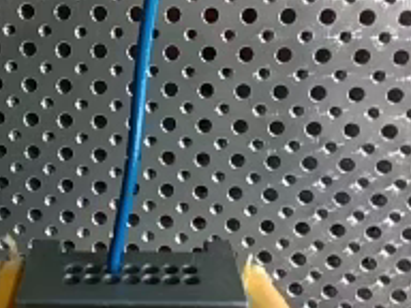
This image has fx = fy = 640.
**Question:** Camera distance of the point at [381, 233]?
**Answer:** about 0.389 m

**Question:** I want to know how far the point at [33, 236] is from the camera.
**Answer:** about 0.387 m

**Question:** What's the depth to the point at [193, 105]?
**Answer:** about 0.366 m

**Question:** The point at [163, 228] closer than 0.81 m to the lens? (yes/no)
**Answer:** yes

